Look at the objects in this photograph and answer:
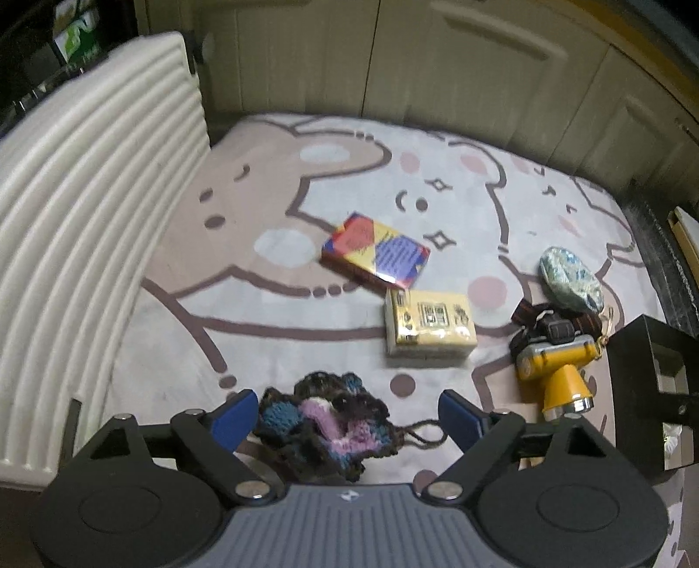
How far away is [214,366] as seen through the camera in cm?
26.1

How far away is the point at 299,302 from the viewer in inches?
11.93

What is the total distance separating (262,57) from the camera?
375 mm

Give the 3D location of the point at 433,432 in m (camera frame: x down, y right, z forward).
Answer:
(0.087, 0.064, 0.261)

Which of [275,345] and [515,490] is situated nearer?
[515,490]

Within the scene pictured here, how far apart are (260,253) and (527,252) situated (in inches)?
13.12

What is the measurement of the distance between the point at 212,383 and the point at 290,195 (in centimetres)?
23.7

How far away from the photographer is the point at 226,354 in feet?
0.880

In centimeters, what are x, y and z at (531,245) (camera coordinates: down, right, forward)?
(-11.3, 24.1, 39.9)

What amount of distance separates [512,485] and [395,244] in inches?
11.64

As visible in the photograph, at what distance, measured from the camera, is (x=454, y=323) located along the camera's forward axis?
0.928 ft

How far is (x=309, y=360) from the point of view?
277 millimetres

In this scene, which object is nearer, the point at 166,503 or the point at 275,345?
the point at 166,503

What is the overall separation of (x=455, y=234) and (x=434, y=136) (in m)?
0.228

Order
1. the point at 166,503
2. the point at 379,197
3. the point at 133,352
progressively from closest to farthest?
the point at 166,503, the point at 133,352, the point at 379,197

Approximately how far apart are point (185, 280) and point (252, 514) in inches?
11.63

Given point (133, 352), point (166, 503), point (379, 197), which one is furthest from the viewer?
point (379, 197)

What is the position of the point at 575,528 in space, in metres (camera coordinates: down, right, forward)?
(0.039, 0.042, 0.045)

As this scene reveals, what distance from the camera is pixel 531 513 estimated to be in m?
0.052

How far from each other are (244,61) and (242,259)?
36.5 centimetres

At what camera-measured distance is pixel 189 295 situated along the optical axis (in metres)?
0.289

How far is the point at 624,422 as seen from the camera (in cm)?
27.7

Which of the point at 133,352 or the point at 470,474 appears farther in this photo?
the point at 133,352
